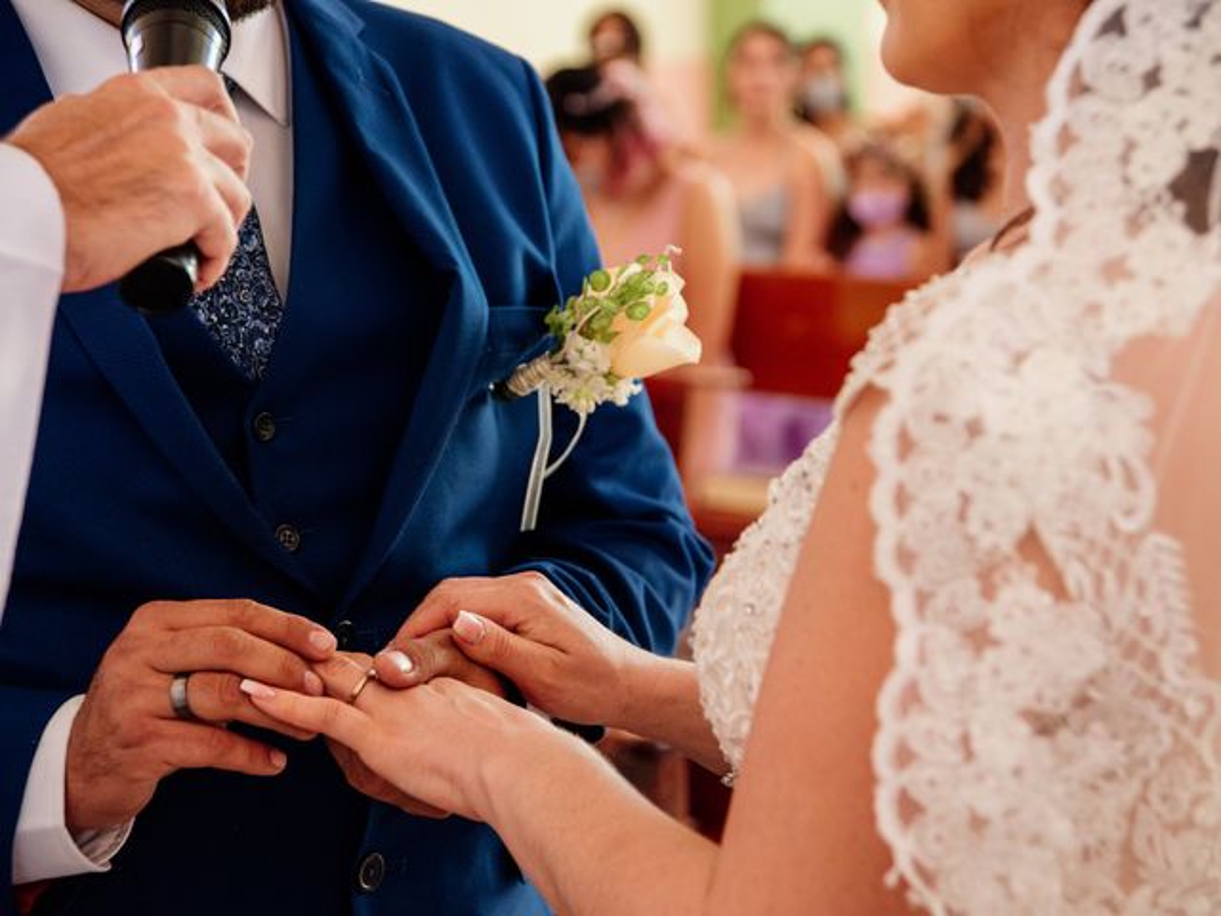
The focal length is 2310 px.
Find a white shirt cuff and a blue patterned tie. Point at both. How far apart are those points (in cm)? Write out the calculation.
White shirt cuff: pixel (50, 815), depth ≈ 132.4 cm
Blue patterned tie: pixel (245, 298), depth ≈ 139.3 cm
Difference across the image ≈ 31.7 cm
Depth difference = 139.3 − 132.4 = 6.9 cm
Straight-line distance = √(difference across the image² + depth difference²) = √(31.7² + 6.9²) = 32.4 cm
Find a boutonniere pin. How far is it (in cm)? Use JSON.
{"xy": [603, 353], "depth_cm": 148.0}
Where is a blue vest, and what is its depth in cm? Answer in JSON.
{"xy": [323, 355], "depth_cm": 140.4}
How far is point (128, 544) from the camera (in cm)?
135.1
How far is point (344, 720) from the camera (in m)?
1.325
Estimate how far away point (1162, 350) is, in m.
1.131
